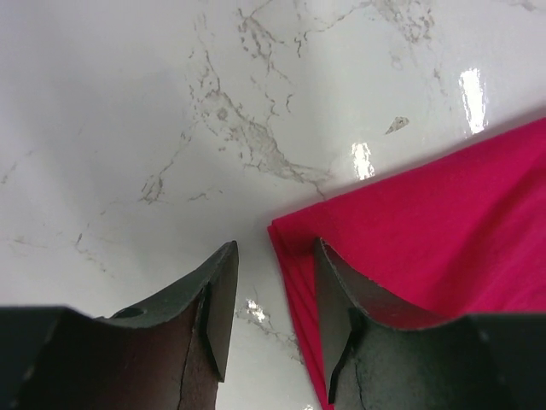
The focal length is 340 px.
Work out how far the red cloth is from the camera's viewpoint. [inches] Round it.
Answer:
Approx. 6in.
